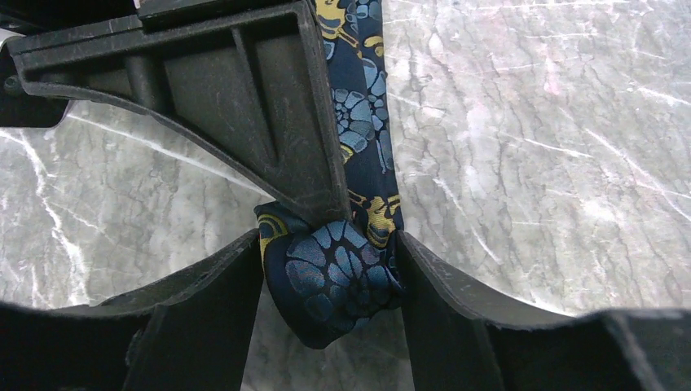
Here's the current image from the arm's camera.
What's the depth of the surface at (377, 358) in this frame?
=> 13.9 cm
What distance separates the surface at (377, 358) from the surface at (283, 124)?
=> 9.8 cm
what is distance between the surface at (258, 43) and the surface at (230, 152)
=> 4.0 cm
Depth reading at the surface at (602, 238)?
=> 15.3 cm
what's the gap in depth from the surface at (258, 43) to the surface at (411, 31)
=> 7.3 cm
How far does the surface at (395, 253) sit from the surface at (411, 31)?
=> 12.7 cm
